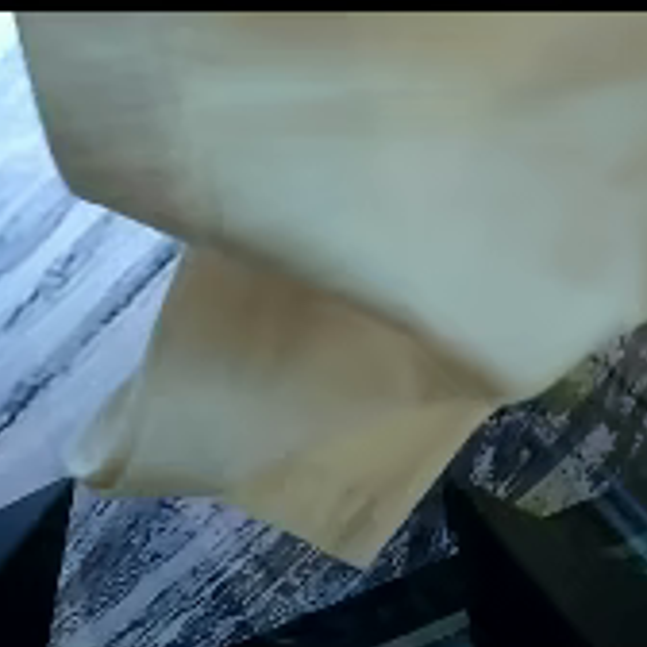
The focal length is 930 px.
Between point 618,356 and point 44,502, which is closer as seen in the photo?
point 44,502

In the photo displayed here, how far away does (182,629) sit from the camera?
325 mm

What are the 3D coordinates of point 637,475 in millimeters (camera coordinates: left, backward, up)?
(-127, -385, -62)

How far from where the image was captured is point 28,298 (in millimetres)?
226

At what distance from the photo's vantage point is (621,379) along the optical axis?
0.341m

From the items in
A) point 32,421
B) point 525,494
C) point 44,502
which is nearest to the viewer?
point 44,502

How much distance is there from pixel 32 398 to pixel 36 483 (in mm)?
32

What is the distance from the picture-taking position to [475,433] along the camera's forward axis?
0.325 m

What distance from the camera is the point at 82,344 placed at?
238 mm

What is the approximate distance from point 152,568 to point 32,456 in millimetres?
69

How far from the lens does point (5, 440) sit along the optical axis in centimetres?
24.6

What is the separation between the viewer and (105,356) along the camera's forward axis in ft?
0.795

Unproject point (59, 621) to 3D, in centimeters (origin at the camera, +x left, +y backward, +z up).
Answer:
(8.7, -29.7, -9.9)

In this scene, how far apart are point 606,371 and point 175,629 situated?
0.178m

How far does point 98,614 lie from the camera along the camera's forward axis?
302 millimetres

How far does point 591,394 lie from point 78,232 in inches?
7.96

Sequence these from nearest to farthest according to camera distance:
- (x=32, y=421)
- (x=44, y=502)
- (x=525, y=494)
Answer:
(x=44, y=502) < (x=32, y=421) < (x=525, y=494)

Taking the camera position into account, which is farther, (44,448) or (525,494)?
(525,494)

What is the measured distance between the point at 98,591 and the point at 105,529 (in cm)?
2.9

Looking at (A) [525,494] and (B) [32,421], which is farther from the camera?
(A) [525,494]

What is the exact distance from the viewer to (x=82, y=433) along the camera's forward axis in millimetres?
255

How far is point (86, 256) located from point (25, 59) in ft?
0.165

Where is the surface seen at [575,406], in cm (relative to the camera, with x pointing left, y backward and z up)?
(-9.1, -34.1, -3.0)
